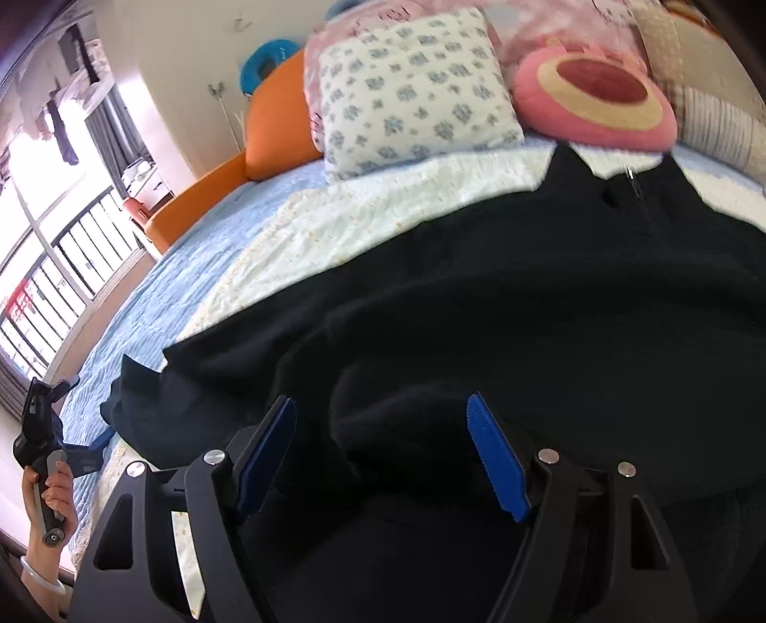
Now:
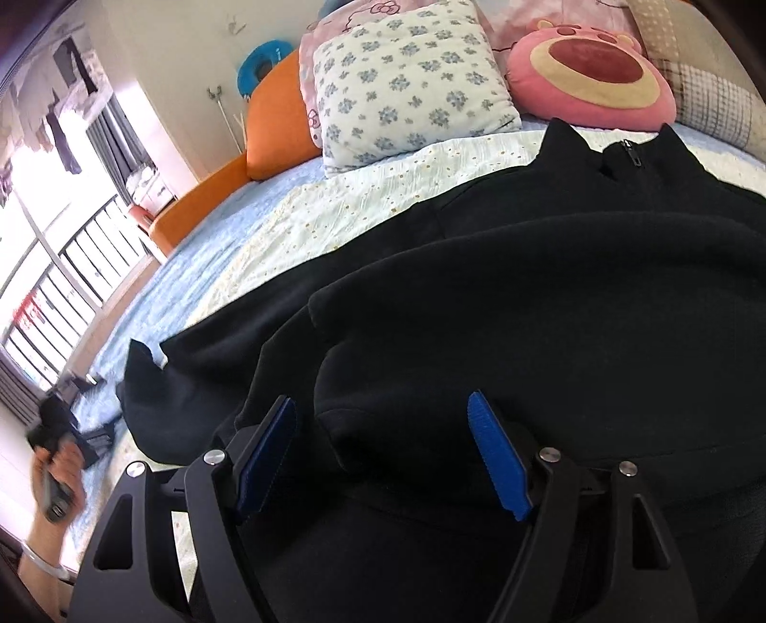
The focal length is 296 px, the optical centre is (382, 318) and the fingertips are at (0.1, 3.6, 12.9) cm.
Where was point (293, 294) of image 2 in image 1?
[303, 310]
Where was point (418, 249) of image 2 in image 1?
[426, 273]
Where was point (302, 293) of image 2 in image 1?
[312, 308]
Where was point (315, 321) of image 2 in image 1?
[332, 342]
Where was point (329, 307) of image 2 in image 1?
[344, 329]
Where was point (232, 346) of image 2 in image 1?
[240, 357]
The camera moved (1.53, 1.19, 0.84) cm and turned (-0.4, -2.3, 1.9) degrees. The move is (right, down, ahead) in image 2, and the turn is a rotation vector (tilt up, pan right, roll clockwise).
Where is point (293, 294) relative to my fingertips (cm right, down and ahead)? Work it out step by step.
In image 1: (303, 310)
Lens distortion: small
With the camera's turn undone = (303, 310) rotated by (0.4, 2.3, -1.9) degrees = (315, 310)
Parallax in x = 315 - 293 = 22 px
Pixels from centre = 315 - 382 = -67 px
Depth = (focal length * move right - pixels from centre * move ahead) / parallax = (296 * 1.53 - (-67) * 0.84) / 22 = (452.88 - (-56.28)) / 22 = 509.16 / 22 = 23.1 cm
Right of the camera ≈ -7.2 cm
Down from the camera ≈ -1.9 cm
From the fingertips = (right, down, depth) - fingertips = (-7.2, -1.9, 23.1) - (0.1, 3.6, 12.9) = (-7.3, -5.5, 10.2) cm
Would the fingertips close on that exact spot? no
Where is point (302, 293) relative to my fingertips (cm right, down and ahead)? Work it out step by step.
In image 1: (312, 308)
Lens distortion: small
With the camera's turn undone = (312, 308) rotated by (0.4, 2.3, -1.9) degrees = (324, 308)
Parallax in x = 324 - 302 = 22 px
Pixels from centre = 324 - 382 = -58 px
Depth = (focal length * move right - pixels from centre * move ahead) / parallax = (296 * 1.53 - (-58) * 0.84) / 22 = (452.88 - (-48.72)) / 22 = 501.6 / 22 = 22.8 cm
Right of the camera ≈ -6.3 cm
Down from the camera ≈ -2.0 cm
From the fingertips = (right, down, depth) - fingertips = (-6.3, -2.0, 22.8) - (0.1, 3.6, 12.9) = (-6.4, -5.6, 9.9) cm
Would the fingertips close on that exact spot? no
